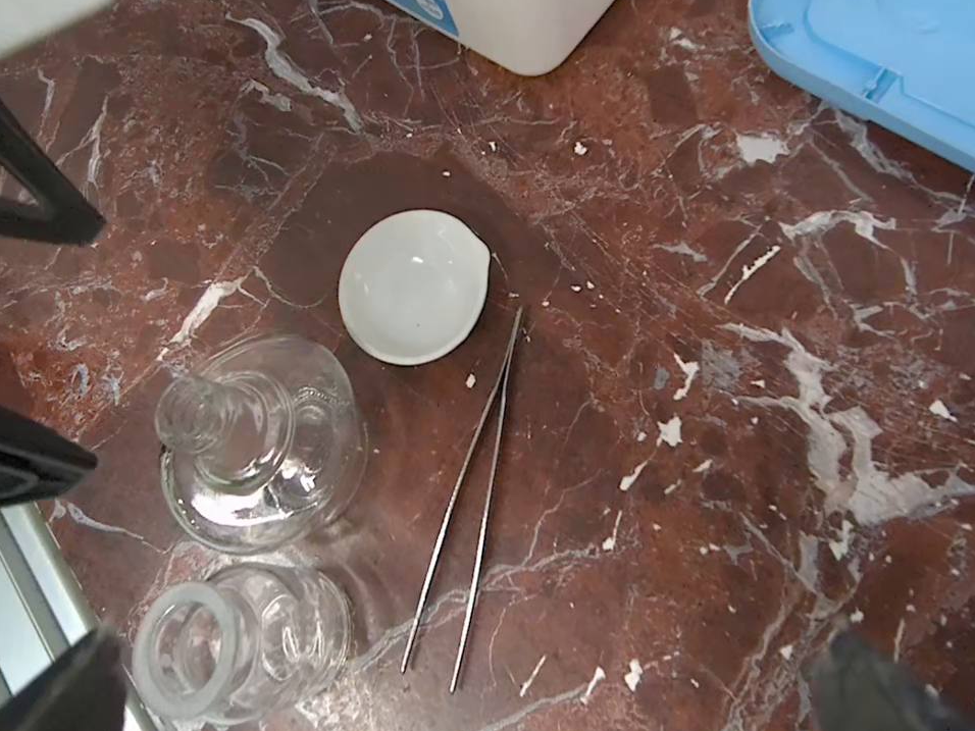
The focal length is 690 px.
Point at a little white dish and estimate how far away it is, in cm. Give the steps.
Location: (415, 266)
Opposite edges: (357, 343), (470, 230)
Apparent span = √((470 - 357)² + (343 - 230)²) = 160 px
True span ≈ 6.6 cm
Distance = focal length · true span / apparent span = 690 · 6.6 / 160 = 28.5 cm
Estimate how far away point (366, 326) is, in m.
0.295
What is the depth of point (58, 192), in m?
0.213
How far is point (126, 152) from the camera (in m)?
0.392
